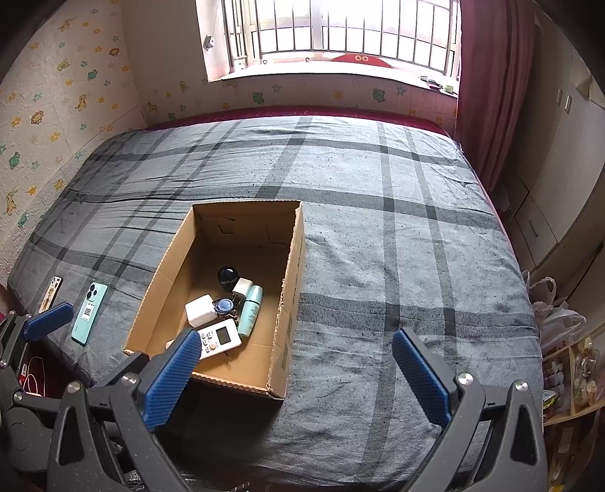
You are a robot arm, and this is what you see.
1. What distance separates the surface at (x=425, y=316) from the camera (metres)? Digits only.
0.360
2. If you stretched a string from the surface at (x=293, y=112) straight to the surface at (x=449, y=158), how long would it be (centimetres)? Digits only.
82.5
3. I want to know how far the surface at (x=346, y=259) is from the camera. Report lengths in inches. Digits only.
17.6
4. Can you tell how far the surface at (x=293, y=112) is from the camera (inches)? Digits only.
42.1
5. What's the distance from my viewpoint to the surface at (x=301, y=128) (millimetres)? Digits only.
801
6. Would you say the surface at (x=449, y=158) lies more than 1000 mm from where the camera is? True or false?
false
